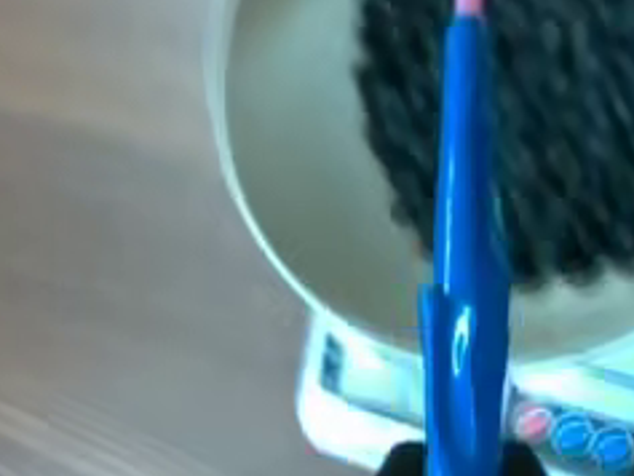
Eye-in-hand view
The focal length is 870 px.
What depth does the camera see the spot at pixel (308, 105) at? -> 28.5 cm
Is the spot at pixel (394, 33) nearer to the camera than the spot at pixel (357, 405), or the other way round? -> The spot at pixel (394, 33)
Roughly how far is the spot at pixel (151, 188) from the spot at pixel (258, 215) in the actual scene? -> 16.2 cm
